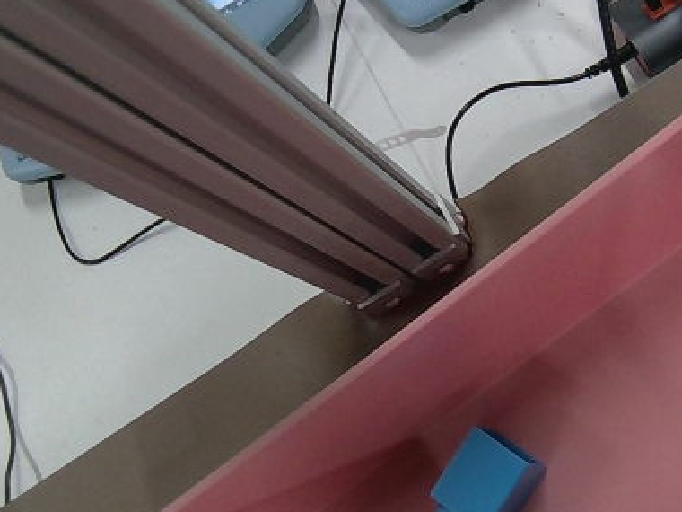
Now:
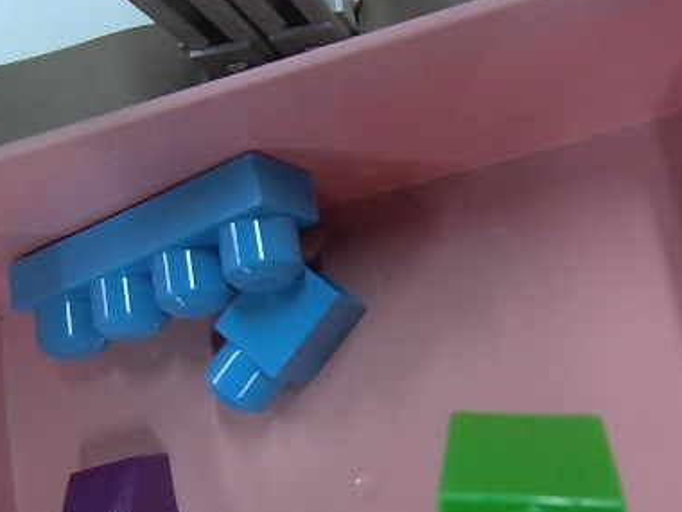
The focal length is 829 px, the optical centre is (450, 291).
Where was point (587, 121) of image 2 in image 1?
[675, 238]
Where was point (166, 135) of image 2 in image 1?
[390, 368]
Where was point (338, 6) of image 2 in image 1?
[455, 230]
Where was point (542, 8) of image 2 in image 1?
[627, 178]
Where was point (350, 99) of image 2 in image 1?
[510, 291]
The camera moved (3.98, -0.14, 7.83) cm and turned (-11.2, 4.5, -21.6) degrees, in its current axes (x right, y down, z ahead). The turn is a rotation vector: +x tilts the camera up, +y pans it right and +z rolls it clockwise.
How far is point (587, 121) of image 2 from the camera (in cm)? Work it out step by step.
Match in image 1: (675, 238)
Lens distortion: small
Without the rotation = (675, 238) rotated by (11.2, -4.5, 21.6) degrees = (646, 154)
Disparity in x = 646 - 587 = 59 px
Pixels from centre = 646 - 450 = 196 px
Depth = (focal length * move right - pixels from centre * move ahead) / disparity = (829 * 3.98 - 196 * 7.83) / 59 = (3299.42 - 1534.68) / 59 = 1764.74 / 59 = 29.9 cm
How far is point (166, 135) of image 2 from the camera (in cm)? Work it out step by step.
Match in image 1: (390, 368)
Lens distortion: small
Without the rotation = (390, 368) rotated by (11.2, -4.5, 21.6) degrees = (331, 169)
Disparity in x = 331 - 166 = 165 px
Pixels from centre = 331 - 450 = -119 px
Depth = (focal length * move right - pixels from centre * move ahead) / disparity = (829 * 3.98 - (-119) * 7.83) / 165 = (3299.42 - (-931.77)) / 165 = 4231.19 / 165 = 25.6 cm
